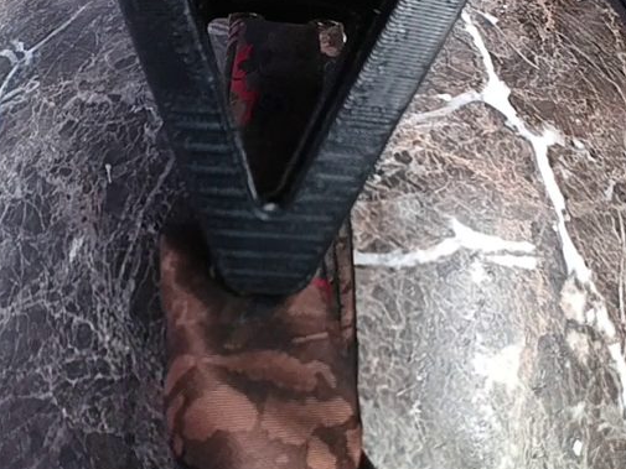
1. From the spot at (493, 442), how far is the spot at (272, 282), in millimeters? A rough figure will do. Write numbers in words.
Seventy-six millimetres
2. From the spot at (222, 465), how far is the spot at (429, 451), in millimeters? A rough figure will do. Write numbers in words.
Sixty millimetres
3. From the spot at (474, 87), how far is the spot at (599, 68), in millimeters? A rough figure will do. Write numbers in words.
Eighty-two millimetres
